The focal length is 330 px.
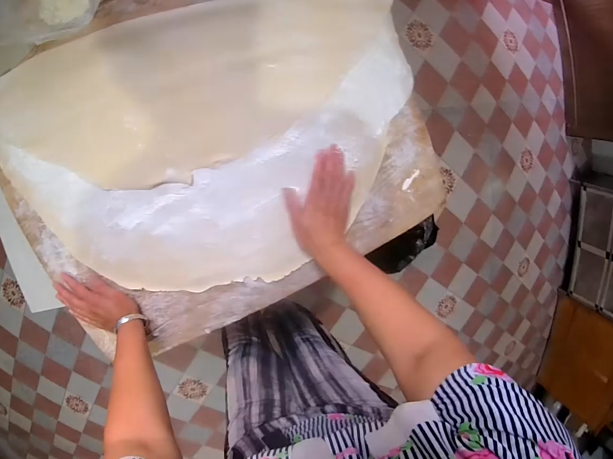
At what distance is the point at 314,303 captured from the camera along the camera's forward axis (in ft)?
3.733

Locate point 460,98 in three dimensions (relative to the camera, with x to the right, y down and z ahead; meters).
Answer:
(0.667, -0.548, 1.215)

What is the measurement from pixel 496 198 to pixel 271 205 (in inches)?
52.52

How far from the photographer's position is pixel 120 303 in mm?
476

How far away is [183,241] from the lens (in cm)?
49.9

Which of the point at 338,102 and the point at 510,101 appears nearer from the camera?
the point at 338,102

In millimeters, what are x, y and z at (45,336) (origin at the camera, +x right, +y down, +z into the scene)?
(-1045, 457, 976)

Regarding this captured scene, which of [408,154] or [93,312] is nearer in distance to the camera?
[93,312]

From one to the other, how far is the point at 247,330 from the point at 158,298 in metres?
0.347

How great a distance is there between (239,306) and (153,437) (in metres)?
0.286

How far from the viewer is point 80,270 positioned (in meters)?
0.466

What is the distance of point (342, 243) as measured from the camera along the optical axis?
494 millimetres

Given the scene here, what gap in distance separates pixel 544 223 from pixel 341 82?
1789 mm

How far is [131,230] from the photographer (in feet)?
1.544

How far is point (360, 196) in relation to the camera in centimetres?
56.5

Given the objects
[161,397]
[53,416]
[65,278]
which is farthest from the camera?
[53,416]

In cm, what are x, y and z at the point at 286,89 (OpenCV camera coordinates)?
(-2.9, -21.8, 48.1)

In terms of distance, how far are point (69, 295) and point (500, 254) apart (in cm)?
178.2

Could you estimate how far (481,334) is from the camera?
1.666 m

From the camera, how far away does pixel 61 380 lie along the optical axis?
105.3cm

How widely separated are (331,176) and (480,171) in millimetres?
1138

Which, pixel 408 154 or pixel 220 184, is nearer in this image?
pixel 220 184

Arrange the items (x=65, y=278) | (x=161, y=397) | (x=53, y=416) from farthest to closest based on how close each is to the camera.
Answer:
(x=53, y=416) → (x=65, y=278) → (x=161, y=397)
